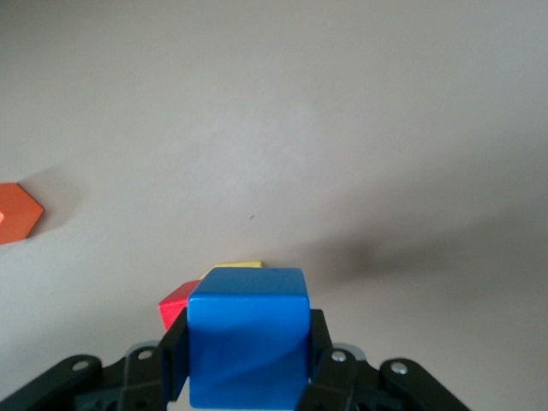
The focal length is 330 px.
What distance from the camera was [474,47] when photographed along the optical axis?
0.282 metres

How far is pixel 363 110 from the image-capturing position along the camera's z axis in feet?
1.001

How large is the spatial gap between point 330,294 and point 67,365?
0.851 feet

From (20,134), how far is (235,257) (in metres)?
0.285

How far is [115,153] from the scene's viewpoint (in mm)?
356

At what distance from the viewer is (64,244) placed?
0.383 m

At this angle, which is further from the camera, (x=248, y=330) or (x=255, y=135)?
(x=255, y=135)

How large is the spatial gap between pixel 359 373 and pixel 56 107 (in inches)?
15.91

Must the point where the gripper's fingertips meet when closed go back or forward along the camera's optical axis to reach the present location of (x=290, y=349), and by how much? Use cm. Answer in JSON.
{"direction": "back", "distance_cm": 2.7}

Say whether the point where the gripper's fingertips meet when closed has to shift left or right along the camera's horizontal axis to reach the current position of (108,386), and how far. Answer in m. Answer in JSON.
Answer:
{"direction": "left", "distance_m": 0.044}

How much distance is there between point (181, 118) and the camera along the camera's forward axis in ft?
1.108

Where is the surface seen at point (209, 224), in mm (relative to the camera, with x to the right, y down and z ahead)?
(-70, 19, 347)

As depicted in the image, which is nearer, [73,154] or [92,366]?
[92,366]

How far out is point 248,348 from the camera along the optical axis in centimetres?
13.8

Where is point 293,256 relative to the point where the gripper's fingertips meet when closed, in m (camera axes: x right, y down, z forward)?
(0.028, -0.010, 0.171)

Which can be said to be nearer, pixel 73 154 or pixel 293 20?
pixel 293 20

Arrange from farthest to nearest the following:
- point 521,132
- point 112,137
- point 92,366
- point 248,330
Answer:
point 112,137 > point 521,132 > point 248,330 > point 92,366

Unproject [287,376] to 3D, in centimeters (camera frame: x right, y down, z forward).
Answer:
(0.5, 7.1, 13.7)

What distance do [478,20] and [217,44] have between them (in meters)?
0.234

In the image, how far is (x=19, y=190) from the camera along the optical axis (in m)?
0.376

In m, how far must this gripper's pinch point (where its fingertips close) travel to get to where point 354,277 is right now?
0.185

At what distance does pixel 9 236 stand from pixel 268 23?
1.176ft

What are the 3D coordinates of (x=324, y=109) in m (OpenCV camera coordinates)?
(0.046, -0.092, 0.311)

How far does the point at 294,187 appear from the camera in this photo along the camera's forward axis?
0.326 metres

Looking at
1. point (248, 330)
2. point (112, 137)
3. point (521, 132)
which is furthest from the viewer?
point (112, 137)

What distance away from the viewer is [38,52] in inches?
14.08

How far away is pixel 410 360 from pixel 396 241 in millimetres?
217
